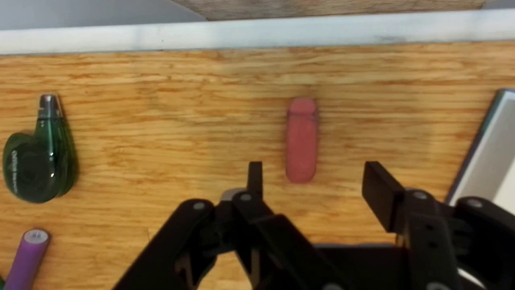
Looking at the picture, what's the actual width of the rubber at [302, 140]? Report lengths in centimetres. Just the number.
2
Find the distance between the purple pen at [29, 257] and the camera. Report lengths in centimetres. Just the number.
25
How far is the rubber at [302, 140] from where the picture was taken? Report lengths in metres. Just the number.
0.19
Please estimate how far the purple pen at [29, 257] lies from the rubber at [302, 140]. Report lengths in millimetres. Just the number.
254
